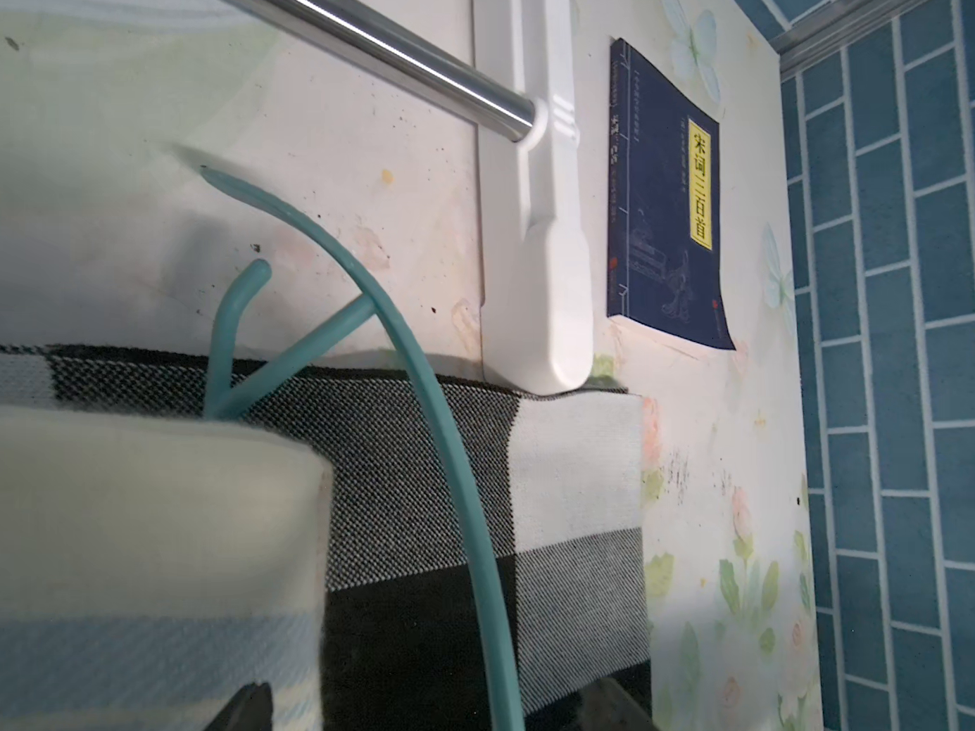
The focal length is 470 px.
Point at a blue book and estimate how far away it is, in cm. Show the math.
Location: (664, 136)
Edges: (671, 83), (671, 334)
Apparent size = 334 - 83 = 251 px
Physical size ≈ 18.6 cm
Depth = focal length × physical size / apparent size = 470 × 18.6 / 251 = 34.8 cm
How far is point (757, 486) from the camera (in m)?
0.44
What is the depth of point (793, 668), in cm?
46.5
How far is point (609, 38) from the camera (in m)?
0.33
